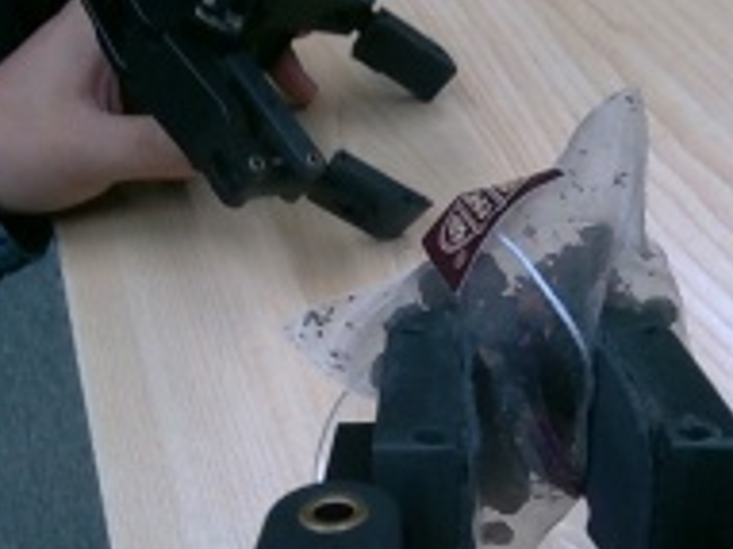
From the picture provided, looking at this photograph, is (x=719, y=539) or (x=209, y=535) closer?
(x=719, y=539)

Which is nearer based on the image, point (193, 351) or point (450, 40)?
point (193, 351)

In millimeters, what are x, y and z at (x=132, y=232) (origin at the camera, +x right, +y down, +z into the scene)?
(-93, -16, 347)

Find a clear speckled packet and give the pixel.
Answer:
(531, 266)

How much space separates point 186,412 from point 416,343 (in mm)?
205

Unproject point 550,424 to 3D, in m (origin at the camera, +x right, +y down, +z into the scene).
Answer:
(0.023, 0.018, 0.100)

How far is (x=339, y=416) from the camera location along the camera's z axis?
10.58 inches

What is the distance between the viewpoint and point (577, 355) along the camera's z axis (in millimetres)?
95

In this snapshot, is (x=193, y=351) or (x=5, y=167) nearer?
(x=193, y=351)

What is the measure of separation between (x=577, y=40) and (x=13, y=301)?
112.9 centimetres

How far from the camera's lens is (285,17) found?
0.325 meters

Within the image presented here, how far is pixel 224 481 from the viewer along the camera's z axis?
264 millimetres

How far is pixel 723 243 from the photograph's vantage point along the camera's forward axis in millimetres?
284

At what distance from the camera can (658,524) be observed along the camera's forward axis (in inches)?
2.85

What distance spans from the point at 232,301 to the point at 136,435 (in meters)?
0.059

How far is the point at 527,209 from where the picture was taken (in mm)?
109

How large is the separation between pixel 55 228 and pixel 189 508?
0.495ft

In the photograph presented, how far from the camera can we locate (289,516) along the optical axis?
0.068 meters
